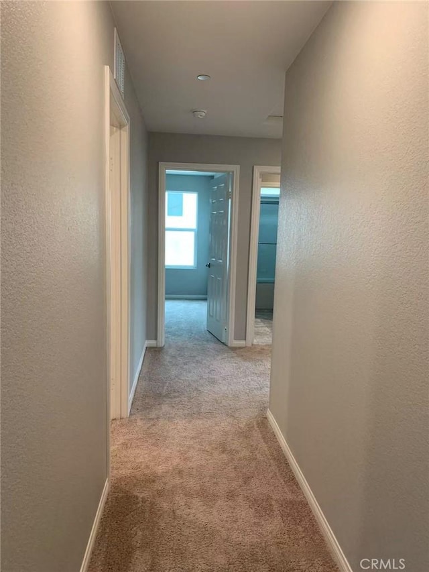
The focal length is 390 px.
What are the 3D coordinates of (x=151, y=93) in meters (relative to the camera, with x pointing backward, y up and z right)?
(-3.08, 1.52, -0.50)

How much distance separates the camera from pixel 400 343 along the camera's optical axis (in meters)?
1.22

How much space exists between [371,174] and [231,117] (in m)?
2.55

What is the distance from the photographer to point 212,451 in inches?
97.0

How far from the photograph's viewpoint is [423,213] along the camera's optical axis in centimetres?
111

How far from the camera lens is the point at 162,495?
2031 millimetres

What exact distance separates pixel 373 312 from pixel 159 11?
69.6 inches

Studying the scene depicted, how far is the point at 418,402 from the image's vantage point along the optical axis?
3.67 ft

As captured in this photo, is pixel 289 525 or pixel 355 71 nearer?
pixel 355 71

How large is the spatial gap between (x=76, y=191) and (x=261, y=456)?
192 centimetres

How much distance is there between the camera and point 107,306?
6.41 ft

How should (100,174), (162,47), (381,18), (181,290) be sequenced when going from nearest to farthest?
(381,18)
(100,174)
(162,47)
(181,290)

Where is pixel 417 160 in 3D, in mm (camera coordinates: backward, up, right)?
(-1151, 370, 599)

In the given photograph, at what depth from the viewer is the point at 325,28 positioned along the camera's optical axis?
1917 millimetres

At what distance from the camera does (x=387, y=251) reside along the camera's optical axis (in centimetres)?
131

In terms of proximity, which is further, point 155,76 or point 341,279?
point 155,76

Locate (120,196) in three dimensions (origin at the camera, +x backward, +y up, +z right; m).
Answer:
(-2.63, 0.61, -0.63)

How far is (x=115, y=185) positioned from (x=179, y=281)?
5.41 metres

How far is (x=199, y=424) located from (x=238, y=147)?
305 centimetres

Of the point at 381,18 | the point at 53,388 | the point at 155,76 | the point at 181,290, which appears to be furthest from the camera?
the point at 181,290

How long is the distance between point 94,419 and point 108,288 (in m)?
0.62

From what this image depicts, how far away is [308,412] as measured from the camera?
2.05 m

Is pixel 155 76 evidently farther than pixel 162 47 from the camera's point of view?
Yes
